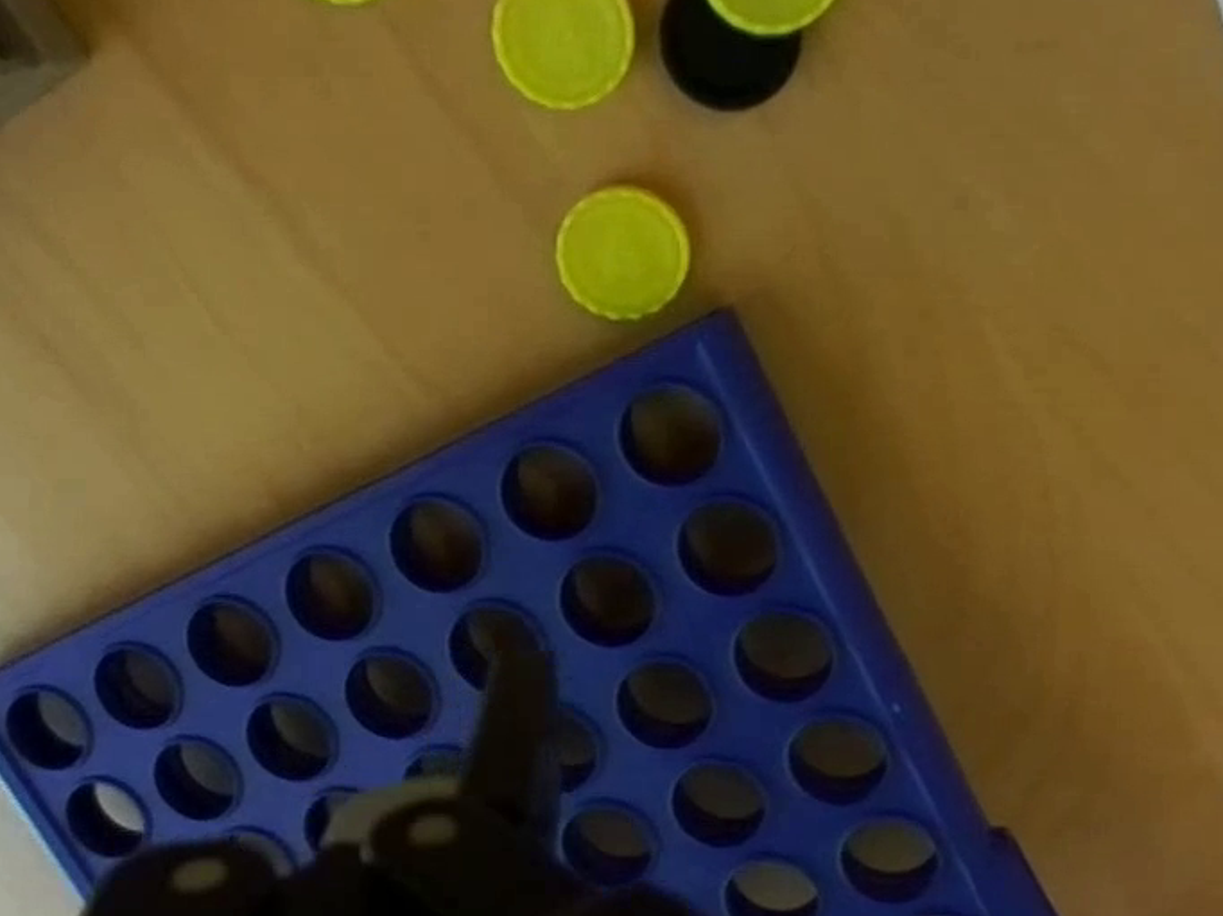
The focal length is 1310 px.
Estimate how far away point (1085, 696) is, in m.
0.354
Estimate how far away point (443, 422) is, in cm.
34.4
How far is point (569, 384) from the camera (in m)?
0.324
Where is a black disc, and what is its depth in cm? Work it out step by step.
Pixel: (718, 60)
Opposite edges: (660, 17), (780, 88)
Apparent span = √((780 − 660)² + (88 − 17)²) = 139 px
Physical span ≈ 3.1 cm
Depth = focal length × physical span / apparent span = 1310 × 3.1 / 139 = 29.2 cm
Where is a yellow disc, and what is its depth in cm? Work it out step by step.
Pixel: (621, 251)
Opposite edges: (555, 253), (691, 253)
Apparent span = 691 − 555 = 136 px
Physical span ≈ 3.3 cm
Depth = focal length × physical span / apparent span = 1310 × 3.3 / 136 = 31.8 cm
